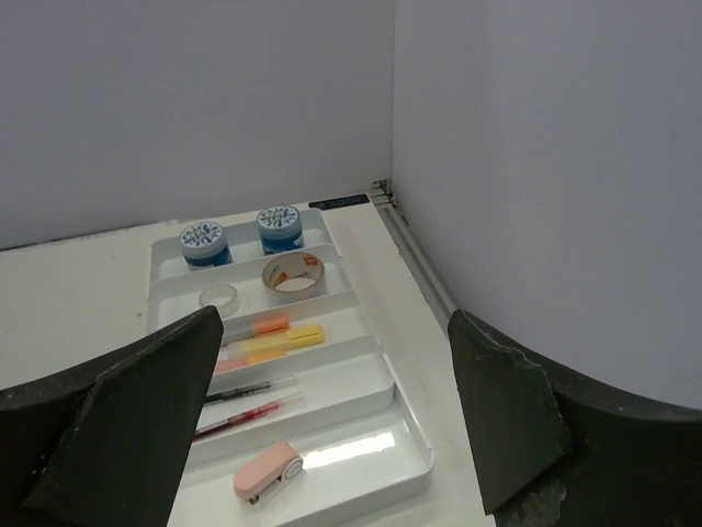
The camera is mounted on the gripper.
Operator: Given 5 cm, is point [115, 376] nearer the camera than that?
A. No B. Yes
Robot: A. No
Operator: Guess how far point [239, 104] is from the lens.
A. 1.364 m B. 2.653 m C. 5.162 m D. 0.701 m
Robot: D. 0.701 m
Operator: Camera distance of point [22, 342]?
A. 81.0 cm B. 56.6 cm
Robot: B. 56.6 cm
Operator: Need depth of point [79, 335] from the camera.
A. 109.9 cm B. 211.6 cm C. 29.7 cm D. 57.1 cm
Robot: D. 57.1 cm
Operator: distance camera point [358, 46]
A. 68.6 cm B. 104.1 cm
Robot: A. 68.6 cm
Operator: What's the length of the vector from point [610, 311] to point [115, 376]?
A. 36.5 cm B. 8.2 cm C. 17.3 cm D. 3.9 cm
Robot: A. 36.5 cm
